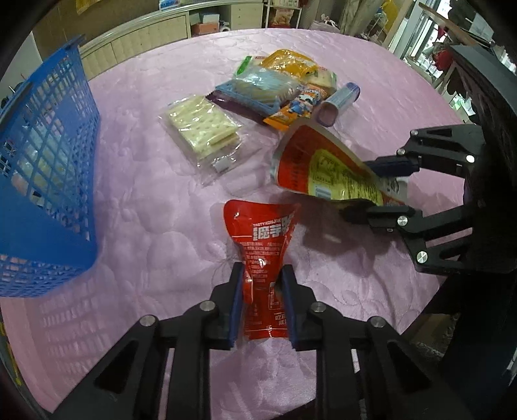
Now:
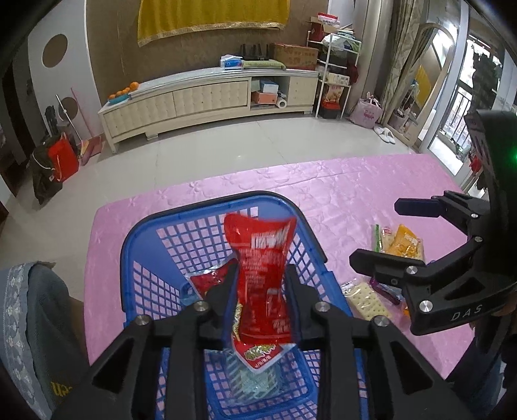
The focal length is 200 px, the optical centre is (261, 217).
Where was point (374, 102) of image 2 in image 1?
[330, 23]
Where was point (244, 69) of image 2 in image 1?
[180, 5]
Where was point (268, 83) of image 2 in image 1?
[208, 13]
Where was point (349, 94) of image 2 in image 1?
[301, 17]
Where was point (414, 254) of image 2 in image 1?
[312, 72]
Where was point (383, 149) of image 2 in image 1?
hidden
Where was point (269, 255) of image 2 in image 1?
moved
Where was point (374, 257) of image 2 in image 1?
on the gripper
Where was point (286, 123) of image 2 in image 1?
hidden
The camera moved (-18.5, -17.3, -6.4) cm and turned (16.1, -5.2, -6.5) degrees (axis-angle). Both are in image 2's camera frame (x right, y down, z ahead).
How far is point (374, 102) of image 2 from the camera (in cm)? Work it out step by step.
Same point in image 1: (330, 23)
Lens distortion: too large to triangulate
Depth: about 137.7 cm
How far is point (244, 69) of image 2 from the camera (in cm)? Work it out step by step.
Same point in image 1: (180, 5)
Lens distortion: too large to triangulate
Depth: about 108.2 cm
